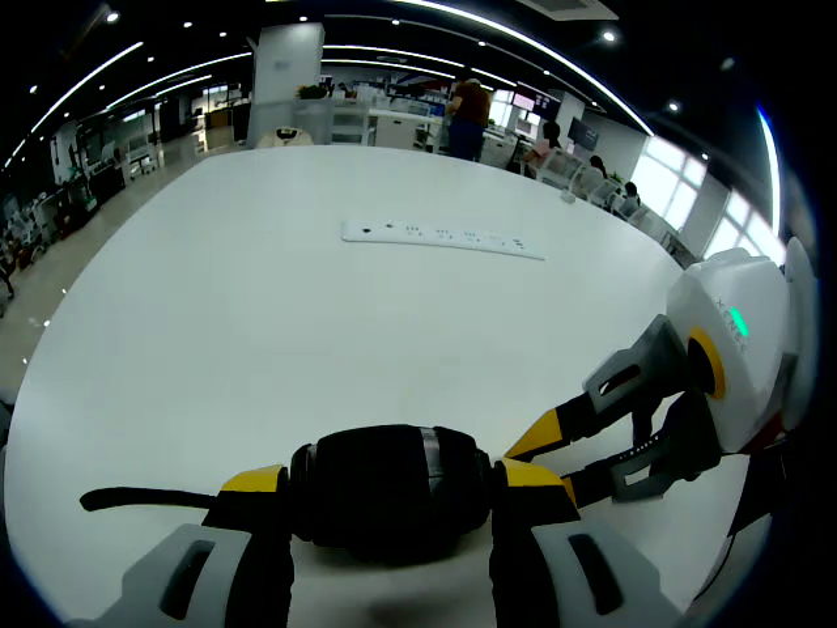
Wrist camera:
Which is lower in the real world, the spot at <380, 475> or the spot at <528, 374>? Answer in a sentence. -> The spot at <528, 374> is lower.
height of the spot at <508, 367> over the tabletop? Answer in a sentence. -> It's 0.0 centimetres up.
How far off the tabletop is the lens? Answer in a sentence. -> The camera is at 16.7 centimetres.
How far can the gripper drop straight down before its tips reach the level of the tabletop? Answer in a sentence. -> I'd estimate 4.4 centimetres.
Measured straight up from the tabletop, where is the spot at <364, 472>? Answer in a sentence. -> It's 8.5 centimetres up.
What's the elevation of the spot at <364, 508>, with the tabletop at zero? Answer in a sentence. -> Its height is 8.2 centimetres.
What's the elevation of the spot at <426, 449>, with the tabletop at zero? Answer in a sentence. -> Its height is 8.7 centimetres.
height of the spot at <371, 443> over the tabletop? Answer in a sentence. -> It's 8.6 centimetres up.
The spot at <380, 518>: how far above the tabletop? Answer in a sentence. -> Its height is 8.2 centimetres.
